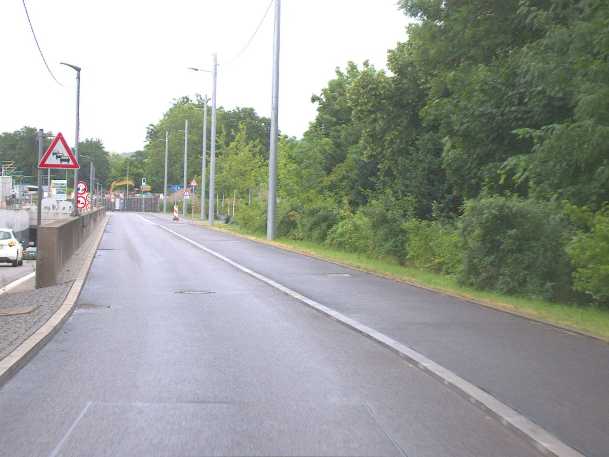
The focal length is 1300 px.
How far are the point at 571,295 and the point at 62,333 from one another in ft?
34.5

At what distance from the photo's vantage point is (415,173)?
151 ft

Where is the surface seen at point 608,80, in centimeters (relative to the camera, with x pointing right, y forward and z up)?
(563, 2423, 273)

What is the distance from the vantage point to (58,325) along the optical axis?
53.6ft

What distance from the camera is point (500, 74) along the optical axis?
1302 inches

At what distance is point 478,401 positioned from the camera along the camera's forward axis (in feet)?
33.8

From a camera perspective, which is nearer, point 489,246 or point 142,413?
point 142,413

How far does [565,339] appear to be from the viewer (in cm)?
1519

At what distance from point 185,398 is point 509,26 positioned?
24.2 m

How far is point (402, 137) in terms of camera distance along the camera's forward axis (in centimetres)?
4940

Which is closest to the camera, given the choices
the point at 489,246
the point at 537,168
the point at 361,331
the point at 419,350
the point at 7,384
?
the point at 7,384

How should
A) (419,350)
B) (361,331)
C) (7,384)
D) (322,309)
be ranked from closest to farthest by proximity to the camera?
(7,384) → (419,350) → (361,331) → (322,309)

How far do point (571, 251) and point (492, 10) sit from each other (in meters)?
12.0

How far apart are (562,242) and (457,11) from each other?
13414 millimetres

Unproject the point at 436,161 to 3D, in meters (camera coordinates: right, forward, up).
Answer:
(4.49, 44.37, 2.27)

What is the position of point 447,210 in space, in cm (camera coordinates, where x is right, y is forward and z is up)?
(456, 4157, 56)

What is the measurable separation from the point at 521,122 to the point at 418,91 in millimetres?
23132

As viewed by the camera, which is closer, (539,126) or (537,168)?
(537,168)

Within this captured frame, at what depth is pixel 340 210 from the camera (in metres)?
47.6

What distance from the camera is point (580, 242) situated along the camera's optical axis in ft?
73.7

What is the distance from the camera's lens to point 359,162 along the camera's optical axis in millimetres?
59329

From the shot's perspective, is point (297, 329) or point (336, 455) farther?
point (297, 329)

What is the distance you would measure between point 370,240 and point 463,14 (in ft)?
27.3
